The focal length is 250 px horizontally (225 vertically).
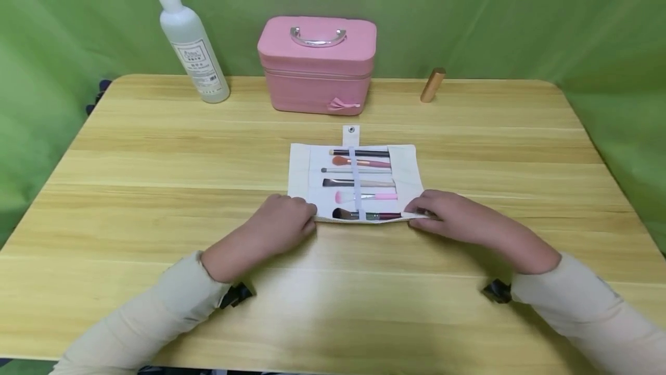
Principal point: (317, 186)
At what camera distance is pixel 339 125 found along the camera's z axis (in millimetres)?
503

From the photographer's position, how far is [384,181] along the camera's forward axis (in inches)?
16.90

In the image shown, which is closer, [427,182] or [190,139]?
[427,182]

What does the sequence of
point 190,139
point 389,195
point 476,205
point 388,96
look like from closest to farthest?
point 476,205 < point 389,195 < point 190,139 < point 388,96

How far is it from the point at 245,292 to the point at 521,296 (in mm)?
327

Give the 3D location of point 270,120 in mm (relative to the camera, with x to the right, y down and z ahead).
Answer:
(-95, -149, 512)

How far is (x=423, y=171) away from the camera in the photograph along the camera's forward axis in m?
0.447

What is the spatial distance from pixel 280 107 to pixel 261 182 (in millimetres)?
192

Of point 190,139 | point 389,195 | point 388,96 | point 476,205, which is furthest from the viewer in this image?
point 388,96

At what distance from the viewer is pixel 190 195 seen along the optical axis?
43.5cm

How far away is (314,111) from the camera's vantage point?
0.512 m

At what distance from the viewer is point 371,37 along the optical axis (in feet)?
1.389

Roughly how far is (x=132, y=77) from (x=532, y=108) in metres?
0.872

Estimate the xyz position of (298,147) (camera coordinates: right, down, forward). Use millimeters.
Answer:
(-36, -79, 466)

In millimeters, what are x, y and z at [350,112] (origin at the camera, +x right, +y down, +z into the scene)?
(66, -164, 507)

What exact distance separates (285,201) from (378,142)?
0.793 ft

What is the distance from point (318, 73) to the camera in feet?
1.433

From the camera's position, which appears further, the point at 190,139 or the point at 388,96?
the point at 388,96

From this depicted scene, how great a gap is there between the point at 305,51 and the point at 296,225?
1.042ft

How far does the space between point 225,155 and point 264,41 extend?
22.5 cm

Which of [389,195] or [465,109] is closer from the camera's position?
[389,195]

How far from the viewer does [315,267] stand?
37.1 centimetres

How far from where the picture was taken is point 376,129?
49.5 cm
